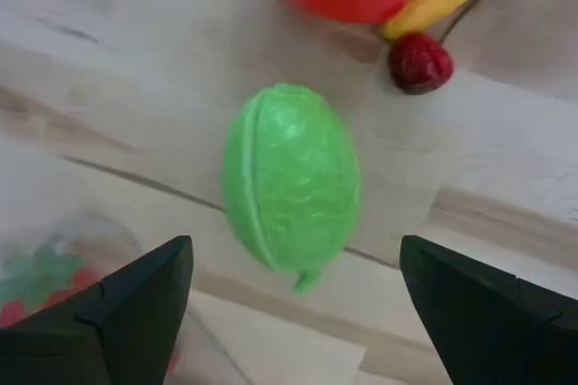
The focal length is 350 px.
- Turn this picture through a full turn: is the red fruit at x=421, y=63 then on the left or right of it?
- Right.
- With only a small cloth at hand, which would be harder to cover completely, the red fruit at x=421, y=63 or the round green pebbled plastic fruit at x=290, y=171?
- The round green pebbled plastic fruit.
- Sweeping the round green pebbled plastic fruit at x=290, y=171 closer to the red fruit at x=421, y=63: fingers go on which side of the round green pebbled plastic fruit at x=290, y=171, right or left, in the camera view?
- Left.
